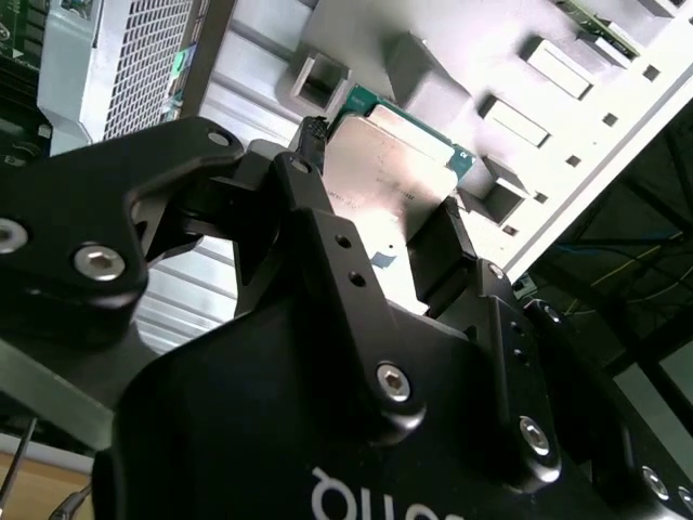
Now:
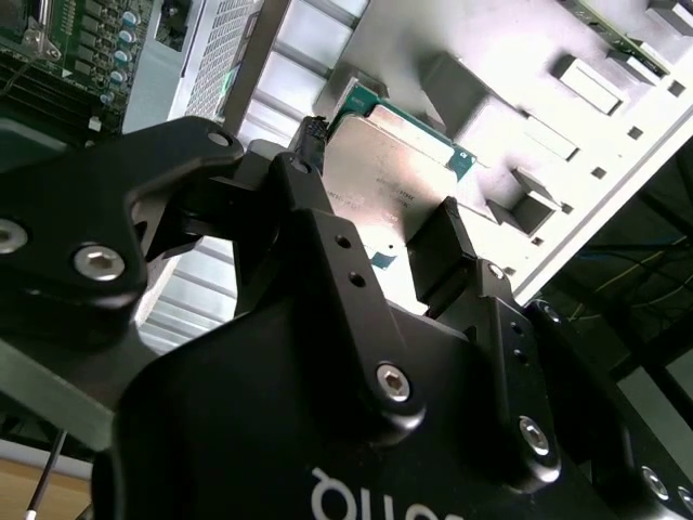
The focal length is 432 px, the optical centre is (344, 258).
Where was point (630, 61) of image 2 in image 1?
[599, 42]
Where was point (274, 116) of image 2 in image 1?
[233, 99]
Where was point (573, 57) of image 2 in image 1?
[541, 39]
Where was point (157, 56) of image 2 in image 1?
[67, 26]
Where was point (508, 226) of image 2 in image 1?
[479, 216]
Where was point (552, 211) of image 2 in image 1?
[522, 199]
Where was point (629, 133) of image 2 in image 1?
[604, 120]
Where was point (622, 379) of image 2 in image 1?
[617, 375]
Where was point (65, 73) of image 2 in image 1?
[15, 53]
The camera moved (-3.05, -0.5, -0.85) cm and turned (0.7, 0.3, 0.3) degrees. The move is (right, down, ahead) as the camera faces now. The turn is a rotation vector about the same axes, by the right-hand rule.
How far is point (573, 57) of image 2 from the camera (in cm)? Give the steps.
Same point in image 1: (541, 39)
Lens distortion: small
Corrected for the turn = (541, 39) rotated by (-0.7, -0.3, -0.3) degrees = (536, 45)
Disparity in x = 536 - 573 = -37 px
Pixels from centre = 536 - 344 = 192 px
Depth = (focal length * move right - pixels from centre * move ahead) / disparity = (432 * (-3.05) - 192 * (-0.85)) / (-37) = (-1317.6 - (-163.2)) / (-37) = -1154.4 / (-37) = 31.2 cm
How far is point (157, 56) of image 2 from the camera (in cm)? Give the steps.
Same point in image 1: (67, 26)
Lens distortion: small
Corrected for the turn = (67, 26) rotated by (-0.7, -0.3, -0.3) degrees = (64, 33)
Disparity in x = 64 - 157 = -93 px
Pixels from centre = 64 - 344 = -280 px
Depth = (focal length * move right - pixels from centre * move ahead) / disparity = (432 * (-3.05) - (-280) * (-0.85)) / (-93) = (-1317.6 - 238) / (-93) = -1555.6 / (-93) = 16.7 cm
